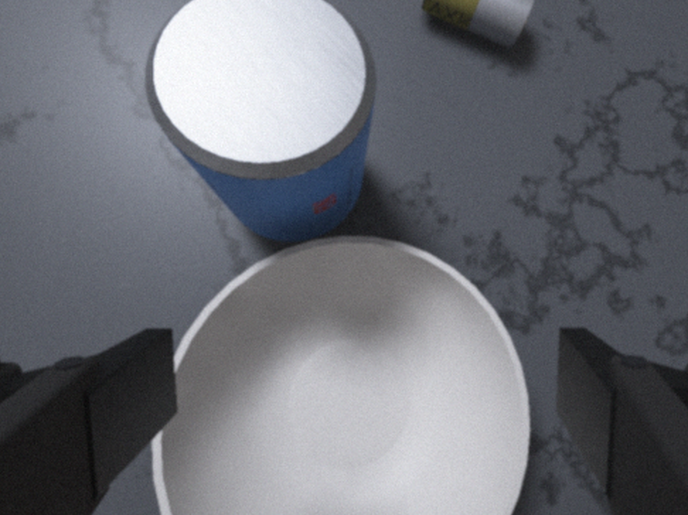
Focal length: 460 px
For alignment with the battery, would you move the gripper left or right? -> right
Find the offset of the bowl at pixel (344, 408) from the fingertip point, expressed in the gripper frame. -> 22 millimeters left, 73 millimeters down and 111 millimeters forward
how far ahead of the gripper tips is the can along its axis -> 49 millimeters
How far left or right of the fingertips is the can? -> 35 millimeters left
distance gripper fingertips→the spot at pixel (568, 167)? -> 215 millimeters
